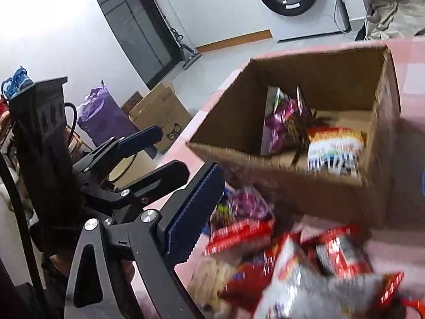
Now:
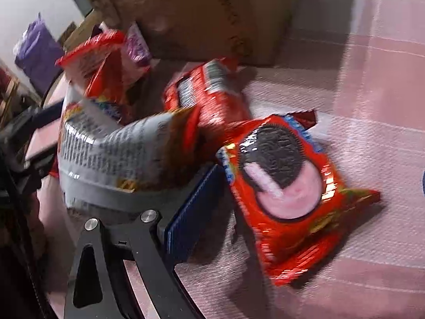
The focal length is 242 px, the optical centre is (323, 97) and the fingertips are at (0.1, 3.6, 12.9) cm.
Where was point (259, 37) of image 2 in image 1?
[374, 215]
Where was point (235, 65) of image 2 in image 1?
[355, 231]
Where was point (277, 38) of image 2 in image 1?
[385, 207]
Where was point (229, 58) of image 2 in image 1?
[349, 225]
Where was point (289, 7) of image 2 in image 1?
[391, 174]
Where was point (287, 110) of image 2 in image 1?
[399, 266]
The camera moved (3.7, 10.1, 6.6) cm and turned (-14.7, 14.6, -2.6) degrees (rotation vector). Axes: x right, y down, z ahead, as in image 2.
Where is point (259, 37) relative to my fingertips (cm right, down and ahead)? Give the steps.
In image 1: (374, 215)
Lens distortion: too large to triangulate
Depth by eye ≈ 16.3 cm
Right of the camera ≈ -4.5 cm
Down from the camera ≈ -4.2 cm
Offset = (right, down, depth) - fingertips = (-4.5, -4.2, 16.3) - (0.1, 3.6, 12.9) = (-4.6, -7.8, 3.4) cm
Would the fingertips close on that exact spot? no
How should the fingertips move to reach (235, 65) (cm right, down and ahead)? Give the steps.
In image 1: (355, 231)
Lens distortion: too large to triangulate
Depth by eye ≈ 17.8 cm
Right of the camera ≈ -6.8 cm
Down from the camera ≈ -2.5 cm
Offset = (right, down, depth) - fingertips = (-6.8, -2.5, 17.8) - (0.1, 3.6, 12.9) = (-6.9, -6.1, 4.9) cm
Would the fingertips close on that exact spot? no
